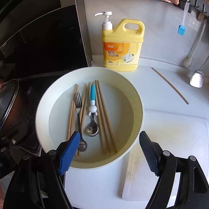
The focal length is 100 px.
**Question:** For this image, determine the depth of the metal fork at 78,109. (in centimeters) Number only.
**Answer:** 28.9

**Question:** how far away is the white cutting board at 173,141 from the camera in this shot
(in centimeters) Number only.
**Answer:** 23.0

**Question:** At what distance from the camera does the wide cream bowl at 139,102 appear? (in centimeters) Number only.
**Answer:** 23.6

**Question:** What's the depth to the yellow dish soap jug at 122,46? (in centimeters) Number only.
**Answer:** 28.4

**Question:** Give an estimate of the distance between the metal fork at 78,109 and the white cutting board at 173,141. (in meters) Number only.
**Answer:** 0.307

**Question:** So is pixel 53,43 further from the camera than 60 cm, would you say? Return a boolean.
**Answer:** False

